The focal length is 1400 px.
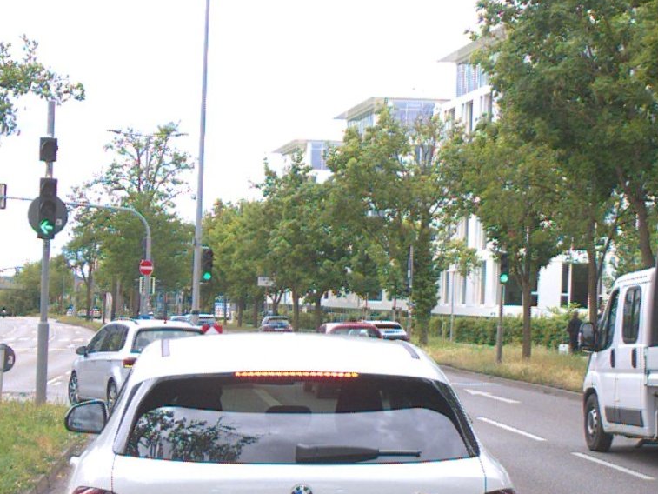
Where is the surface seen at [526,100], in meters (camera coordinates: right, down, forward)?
(4.19, -2.96, 30.31)

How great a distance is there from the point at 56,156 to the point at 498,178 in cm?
1895

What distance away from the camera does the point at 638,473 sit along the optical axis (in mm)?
14999

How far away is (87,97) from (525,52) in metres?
17.3

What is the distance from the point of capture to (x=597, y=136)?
100ft

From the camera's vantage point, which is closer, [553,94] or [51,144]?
[51,144]

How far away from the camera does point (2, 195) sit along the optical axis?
55.8 meters

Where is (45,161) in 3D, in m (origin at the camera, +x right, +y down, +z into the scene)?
(-4.14, -1.19, 20.43)

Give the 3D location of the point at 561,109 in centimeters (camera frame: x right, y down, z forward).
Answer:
(495, -279, 3040)

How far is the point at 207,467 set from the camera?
4.64 m

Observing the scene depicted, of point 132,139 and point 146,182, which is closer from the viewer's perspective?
point 146,182

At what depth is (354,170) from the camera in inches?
2420

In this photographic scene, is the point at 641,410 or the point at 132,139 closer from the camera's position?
the point at 641,410

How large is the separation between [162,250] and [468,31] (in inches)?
1318

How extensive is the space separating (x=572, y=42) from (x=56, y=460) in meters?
17.9

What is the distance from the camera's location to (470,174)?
124 ft

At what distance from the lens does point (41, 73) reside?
13.7 metres

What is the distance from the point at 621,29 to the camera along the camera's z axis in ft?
92.4

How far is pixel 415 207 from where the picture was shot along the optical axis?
2453 inches

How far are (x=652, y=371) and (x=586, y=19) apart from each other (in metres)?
17.7

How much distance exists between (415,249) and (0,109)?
2007 inches

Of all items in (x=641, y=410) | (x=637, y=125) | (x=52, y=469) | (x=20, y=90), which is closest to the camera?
(x=52, y=469)

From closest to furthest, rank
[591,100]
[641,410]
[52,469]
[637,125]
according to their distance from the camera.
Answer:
[52,469]
[641,410]
[637,125]
[591,100]
